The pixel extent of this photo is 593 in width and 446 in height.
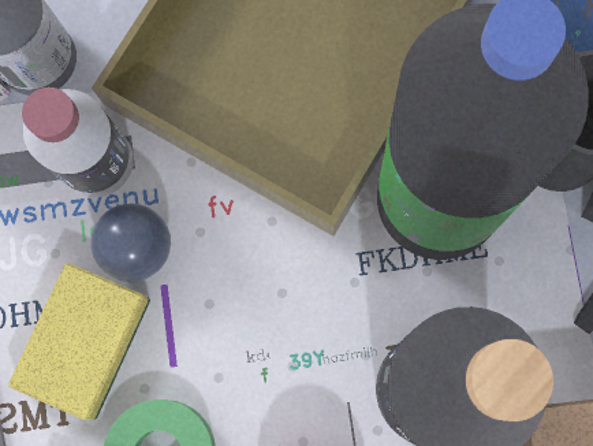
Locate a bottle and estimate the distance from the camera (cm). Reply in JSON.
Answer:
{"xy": [458, 385], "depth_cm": 39.2}

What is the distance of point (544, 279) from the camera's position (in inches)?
25.92

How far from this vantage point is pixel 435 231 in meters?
0.567

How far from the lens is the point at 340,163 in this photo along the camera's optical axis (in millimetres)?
676

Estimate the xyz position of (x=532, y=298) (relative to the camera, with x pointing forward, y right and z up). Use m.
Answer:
(0.656, 0.162, -0.052)

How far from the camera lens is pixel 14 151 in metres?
0.690

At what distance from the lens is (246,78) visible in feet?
2.262

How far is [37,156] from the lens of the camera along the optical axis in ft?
1.966

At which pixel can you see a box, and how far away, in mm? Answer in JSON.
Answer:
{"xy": [580, 431], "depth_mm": 592}

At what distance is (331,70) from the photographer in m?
0.688

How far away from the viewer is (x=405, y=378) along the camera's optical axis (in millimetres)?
455
